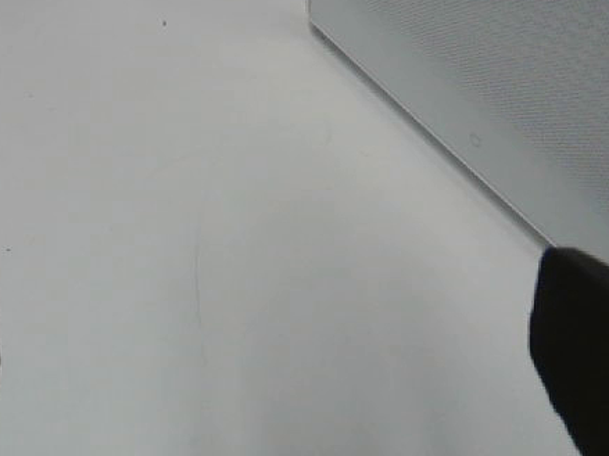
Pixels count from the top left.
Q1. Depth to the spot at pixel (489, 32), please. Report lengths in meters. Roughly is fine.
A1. 0.37

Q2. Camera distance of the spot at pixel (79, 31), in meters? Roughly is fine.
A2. 0.53

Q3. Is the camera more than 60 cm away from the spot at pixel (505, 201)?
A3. nope

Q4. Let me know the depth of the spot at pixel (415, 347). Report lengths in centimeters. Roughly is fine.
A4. 39

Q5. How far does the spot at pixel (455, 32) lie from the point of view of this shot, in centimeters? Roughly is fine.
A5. 40

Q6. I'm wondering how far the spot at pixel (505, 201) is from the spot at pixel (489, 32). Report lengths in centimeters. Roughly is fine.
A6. 12

